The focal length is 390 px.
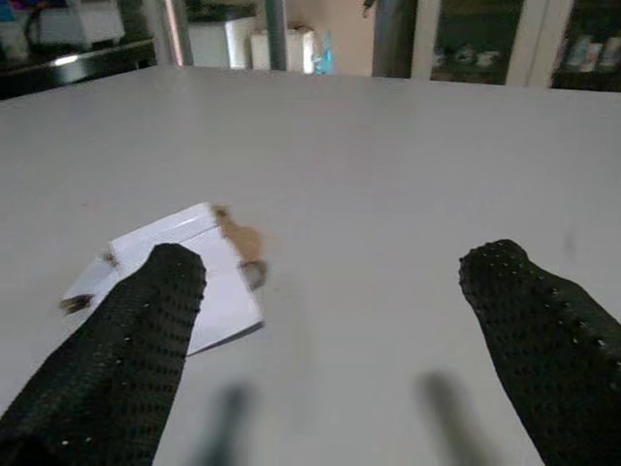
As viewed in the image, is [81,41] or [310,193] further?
[81,41]

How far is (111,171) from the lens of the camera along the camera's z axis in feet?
1.114

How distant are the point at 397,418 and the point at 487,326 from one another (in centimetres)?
6.7

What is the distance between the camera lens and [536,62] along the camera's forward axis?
1153 millimetres

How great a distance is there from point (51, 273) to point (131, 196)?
93 millimetres

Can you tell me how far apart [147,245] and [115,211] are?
0.102 m

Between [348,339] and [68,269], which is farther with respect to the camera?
[68,269]

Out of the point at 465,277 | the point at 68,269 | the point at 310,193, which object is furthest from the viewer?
the point at 310,193

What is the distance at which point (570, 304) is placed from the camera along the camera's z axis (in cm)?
7.1

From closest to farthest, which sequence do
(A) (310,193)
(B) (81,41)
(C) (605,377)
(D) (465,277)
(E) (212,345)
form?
(C) (605,377)
(D) (465,277)
(E) (212,345)
(A) (310,193)
(B) (81,41)

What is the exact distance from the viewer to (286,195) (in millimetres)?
289

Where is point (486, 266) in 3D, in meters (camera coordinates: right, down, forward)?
(0.042, 0.009, 0.093)

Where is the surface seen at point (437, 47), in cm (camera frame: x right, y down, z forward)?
(39.4, -56.1, 121.0)

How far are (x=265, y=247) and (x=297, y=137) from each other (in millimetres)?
198

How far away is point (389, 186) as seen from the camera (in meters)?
0.298

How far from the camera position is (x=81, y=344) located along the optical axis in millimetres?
62

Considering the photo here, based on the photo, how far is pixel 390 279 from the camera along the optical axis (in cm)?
20.6

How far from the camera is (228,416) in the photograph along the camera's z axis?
5.69 inches

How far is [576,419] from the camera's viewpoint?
6.6 centimetres

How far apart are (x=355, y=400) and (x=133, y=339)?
4.20 inches

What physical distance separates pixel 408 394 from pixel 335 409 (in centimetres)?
2.8

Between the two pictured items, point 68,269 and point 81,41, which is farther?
point 81,41

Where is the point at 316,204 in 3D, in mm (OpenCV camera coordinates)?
(5, -17, 277)
